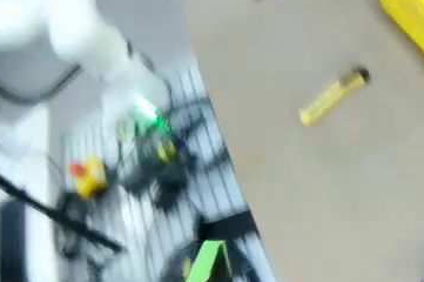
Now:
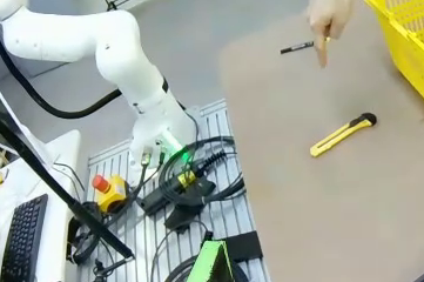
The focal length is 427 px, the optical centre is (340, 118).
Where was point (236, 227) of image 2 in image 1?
[227, 201]
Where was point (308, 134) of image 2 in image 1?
[295, 94]
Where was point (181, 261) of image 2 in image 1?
[174, 244]
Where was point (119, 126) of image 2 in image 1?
[89, 79]
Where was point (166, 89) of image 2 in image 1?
[131, 54]
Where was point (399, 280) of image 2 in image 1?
[413, 262]
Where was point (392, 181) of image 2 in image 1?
[395, 149]
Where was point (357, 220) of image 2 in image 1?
[361, 198]
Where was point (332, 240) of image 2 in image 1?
[337, 223]
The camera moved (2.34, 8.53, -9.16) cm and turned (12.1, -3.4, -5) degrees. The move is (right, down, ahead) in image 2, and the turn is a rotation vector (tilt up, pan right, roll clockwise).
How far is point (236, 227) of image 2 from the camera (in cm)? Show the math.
Same point in image 1: (227, 201)
Lens distortion: too large to triangulate
Depth ≈ 89.4 cm
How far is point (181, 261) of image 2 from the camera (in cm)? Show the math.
Same point in image 1: (174, 244)
Lens distortion: too large to triangulate
Depth ≈ 85.4 cm
